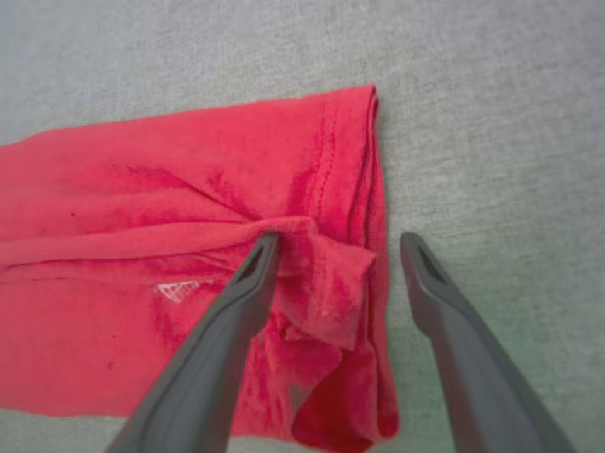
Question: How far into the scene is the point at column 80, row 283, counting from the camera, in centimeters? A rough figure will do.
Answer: 16

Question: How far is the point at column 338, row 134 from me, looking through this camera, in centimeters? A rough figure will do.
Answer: 11

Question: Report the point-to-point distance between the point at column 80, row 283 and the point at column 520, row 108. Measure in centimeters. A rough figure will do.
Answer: 20

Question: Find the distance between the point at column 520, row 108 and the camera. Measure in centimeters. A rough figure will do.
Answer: 10

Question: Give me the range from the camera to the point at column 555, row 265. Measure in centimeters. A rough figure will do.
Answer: 9

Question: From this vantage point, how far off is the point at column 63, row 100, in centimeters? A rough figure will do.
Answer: 20

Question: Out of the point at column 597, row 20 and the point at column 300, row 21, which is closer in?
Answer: point at column 597, row 20

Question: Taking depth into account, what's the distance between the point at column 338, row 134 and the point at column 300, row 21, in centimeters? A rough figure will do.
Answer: 7

